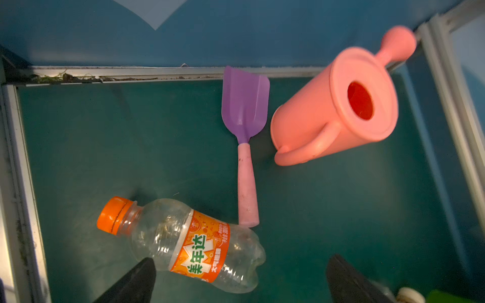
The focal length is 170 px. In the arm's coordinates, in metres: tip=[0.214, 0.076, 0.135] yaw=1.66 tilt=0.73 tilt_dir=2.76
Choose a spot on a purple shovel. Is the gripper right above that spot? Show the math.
Purple shovel: pixel (245, 104)
Where the gripper would land: (209, 240)
Offset right in the picture ≈ 0.061 m
Offset up in the picture ≈ 0.162 m
Picture right, in the arm's axes = (cos(yaw), sin(yaw)) = (cos(1.66), sin(1.66)) = (-0.089, 0.996)
Picture up, in the arm's axes = (-sin(yaw), cos(yaw)) = (-0.996, -0.089)
Move = offset right · picture right + offset up · picture up = 0.061 · (-0.089, 0.996) + 0.162 · (-0.996, -0.089) = (-0.167, 0.046) m
New position = tip + move = (0.214, 0.076) + (-0.167, 0.046) = (0.047, 0.122) m
Length of the move = √((-0.167)² + 0.046²) = 0.173 m
Lined up (within 0.02 m)? 0.173 ≥ 0.02, so no
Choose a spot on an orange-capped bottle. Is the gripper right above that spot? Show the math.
Orange-capped bottle: pixel (183, 246)
Where the gripper would land: (209, 240)
Offset right in the picture ≈ -0.022 m
Offset up in the picture ≈ -0.003 m
Picture right, in the arm's axes = (cos(yaw), sin(yaw)) = (cos(1.66), sin(1.66)) = (-0.089, 0.996)
Picture up, in the arm's axes = (-sin(yaw), cos(yaw)) = (-0.996, -0.089)
Move = offset right · picture right + offset up · picture up = -0.022 · (-0.089, 0.996) + (-0.003) · (-0.996, -0.089) = (0.005, -0.022) m
New position = tip + move = (0.214, 0.076) + (0.005, -0.022) = (0.219, 0.054) m
Length of the move = √(0.005² + (-0.022)²) = 0.023 m
Lined up (within 0.02 m)? 0.023 ≥ 0.02, so no
